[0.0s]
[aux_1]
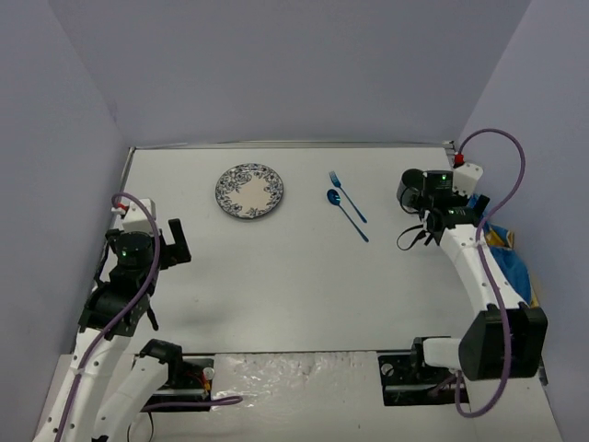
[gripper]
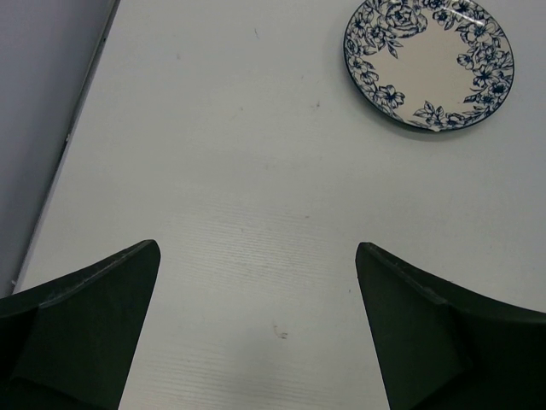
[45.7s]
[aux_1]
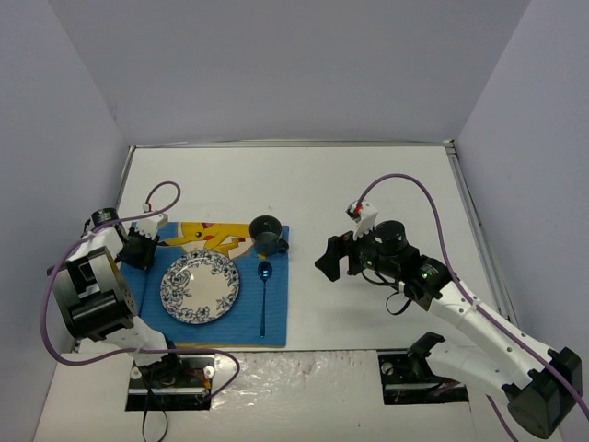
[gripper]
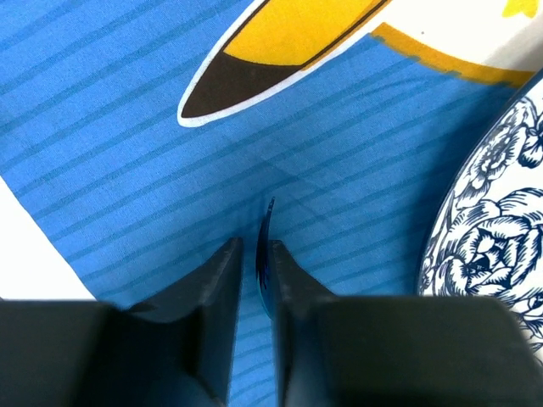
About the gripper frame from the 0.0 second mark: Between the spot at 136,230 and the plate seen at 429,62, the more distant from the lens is the plate seen at 429,62.
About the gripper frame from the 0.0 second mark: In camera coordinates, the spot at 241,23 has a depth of 44.2cm.
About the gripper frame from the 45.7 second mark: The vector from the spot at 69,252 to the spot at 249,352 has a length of 10.1cm.
